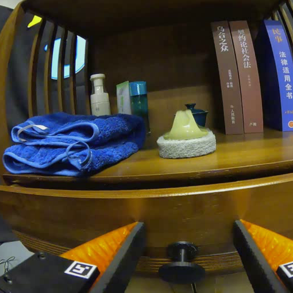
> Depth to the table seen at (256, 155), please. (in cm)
17.0 centimetres
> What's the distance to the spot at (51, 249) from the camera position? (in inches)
6.5 inches
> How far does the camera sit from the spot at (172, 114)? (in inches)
19.7 inches
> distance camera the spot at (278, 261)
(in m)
0.060 metres
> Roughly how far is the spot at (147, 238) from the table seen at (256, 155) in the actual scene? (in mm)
141 millimetres
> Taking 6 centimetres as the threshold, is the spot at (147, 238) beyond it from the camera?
Yes
